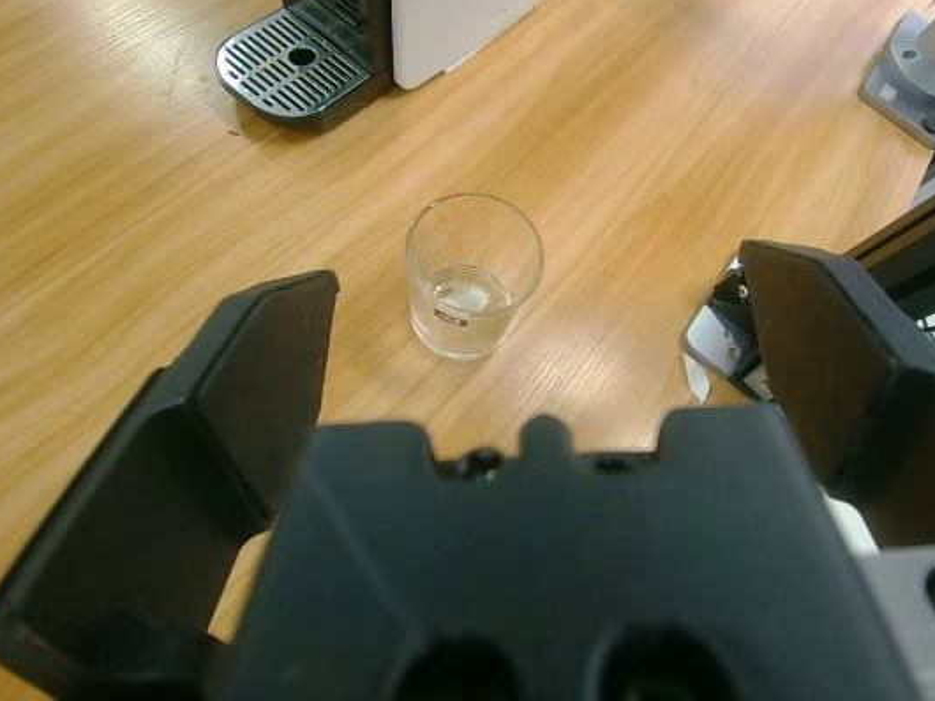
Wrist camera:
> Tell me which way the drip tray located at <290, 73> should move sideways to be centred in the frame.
Right
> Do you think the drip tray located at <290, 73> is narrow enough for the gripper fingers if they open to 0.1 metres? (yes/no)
Yes
